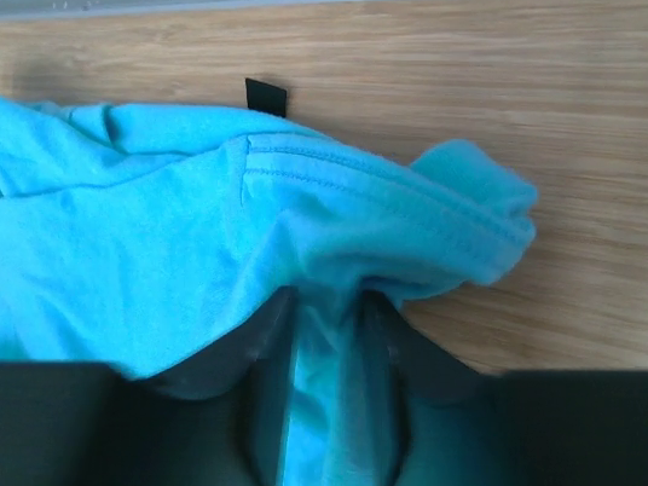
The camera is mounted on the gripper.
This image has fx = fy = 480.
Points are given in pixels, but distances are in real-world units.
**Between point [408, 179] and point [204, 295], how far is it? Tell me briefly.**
As the crow flies, point [204, 295] to point [408, 179] is 9.0 cm.

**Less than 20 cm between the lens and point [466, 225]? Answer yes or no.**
yes

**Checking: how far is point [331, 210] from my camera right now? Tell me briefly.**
Point [331, 210] sits 13.5 cm from the camera.

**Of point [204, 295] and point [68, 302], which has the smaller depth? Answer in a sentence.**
Comparing how far point [204, 295] and point [68, 302] are from the camera, the nearer is point [204, 295].

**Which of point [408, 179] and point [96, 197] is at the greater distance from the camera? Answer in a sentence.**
Between point [408, 179] and point [96, 197], the greater distance from the camera belongs to point [96, 197].

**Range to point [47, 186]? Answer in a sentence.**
As far as I can tell, point [47, 186] is 20.6 cm from the camera.

